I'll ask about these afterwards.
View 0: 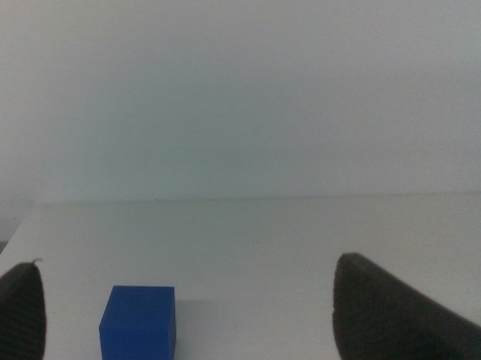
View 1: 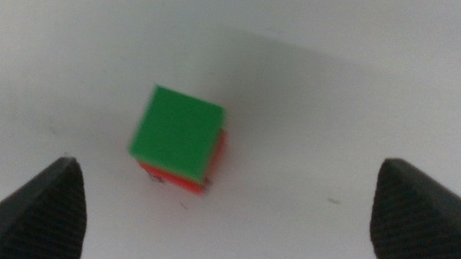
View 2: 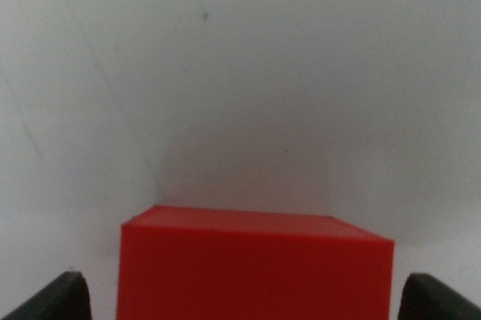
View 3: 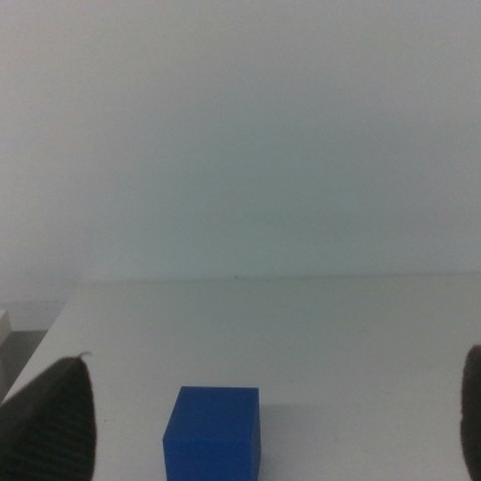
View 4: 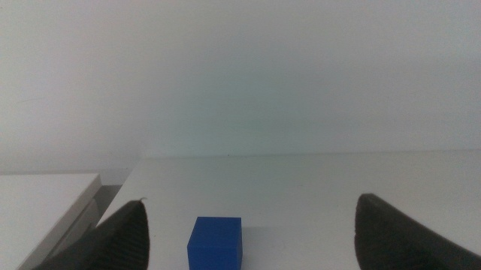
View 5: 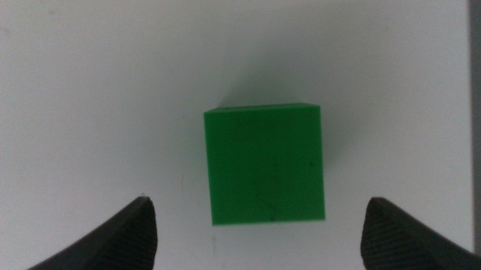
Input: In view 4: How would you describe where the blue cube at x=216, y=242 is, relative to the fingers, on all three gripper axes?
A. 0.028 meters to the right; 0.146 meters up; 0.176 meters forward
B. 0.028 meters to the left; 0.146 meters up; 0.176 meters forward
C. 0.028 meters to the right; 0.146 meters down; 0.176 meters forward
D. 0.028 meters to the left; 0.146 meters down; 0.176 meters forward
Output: D. 0.028 meters to the left; 0.146 meters down; 0.176 meters forward
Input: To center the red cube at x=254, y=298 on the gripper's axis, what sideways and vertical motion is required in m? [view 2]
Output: 0.001 meters to the right; 0.015 meters up
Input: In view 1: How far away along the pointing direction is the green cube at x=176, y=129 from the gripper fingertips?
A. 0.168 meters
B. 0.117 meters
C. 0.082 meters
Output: A. 0.168 meters
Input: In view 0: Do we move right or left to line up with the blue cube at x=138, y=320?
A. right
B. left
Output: B. left
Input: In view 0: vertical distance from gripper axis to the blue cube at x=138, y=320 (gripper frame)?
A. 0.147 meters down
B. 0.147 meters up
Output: A. 0.147 meters down
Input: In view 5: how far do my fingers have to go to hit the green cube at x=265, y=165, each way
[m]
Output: 0.004 meters to the right; 0.007 meters up; 0.033 meters forward
